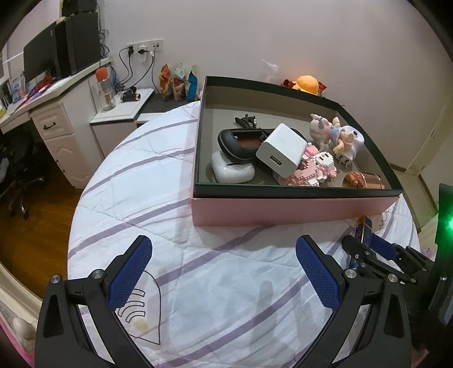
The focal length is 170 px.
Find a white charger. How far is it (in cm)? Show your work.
Pixel: (283, 153)
Edges: (267, 137), (299, 163)
Size in pixels = √((299 − 267)² + (163 − 137)²) = 41 px
True size ≈ 3.8 cm
Distance = focal length × true size ÷ size in pixels = 170 × 3.8 ÷ 41 = 15.8 cm
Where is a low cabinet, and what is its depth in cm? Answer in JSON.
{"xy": [119, 113], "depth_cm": 75.7}
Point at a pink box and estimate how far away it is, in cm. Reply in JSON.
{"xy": [283, 211], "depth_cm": 14.2}
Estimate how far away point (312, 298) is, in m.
0.12
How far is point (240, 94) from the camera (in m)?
0.28
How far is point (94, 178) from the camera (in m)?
0.17
